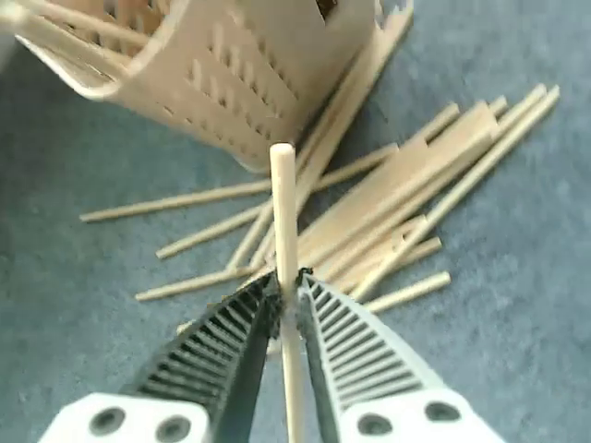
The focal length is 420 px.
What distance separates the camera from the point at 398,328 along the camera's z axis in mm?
265

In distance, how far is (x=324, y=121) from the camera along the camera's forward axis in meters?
0.279

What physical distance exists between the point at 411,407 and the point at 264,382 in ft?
0.751

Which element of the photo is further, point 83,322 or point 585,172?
point 83,322

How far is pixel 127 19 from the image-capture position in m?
0.213

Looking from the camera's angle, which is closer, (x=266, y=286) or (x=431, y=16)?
(x=266, y=286)

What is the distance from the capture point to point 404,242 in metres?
0.262

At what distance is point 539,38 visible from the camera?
0.249m

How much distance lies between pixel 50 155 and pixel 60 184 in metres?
0.027

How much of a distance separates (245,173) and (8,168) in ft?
0.736

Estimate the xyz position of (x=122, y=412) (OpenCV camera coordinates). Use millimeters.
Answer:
(-31, 34, 75)

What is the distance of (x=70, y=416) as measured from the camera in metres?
0.072

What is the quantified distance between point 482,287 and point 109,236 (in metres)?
0.274

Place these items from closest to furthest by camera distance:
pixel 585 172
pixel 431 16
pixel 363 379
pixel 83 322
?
pixel 363 379, pixel 585 172, pixel 431 16, pixel 83 322

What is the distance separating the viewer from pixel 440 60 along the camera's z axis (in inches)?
10.42

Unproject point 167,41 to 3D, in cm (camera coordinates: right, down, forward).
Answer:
(-4.6, -6.4, 14.9)

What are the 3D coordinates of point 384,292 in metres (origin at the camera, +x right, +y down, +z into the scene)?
(0.057, 0.046, 0.269)

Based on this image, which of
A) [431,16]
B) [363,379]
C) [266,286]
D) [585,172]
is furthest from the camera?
[431,16]

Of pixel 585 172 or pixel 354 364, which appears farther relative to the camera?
pixel 585 172

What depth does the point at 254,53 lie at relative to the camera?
19.6cm

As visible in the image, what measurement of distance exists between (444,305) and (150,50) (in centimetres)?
21.2

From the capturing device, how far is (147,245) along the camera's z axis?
0.321 metres

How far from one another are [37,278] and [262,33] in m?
0.288
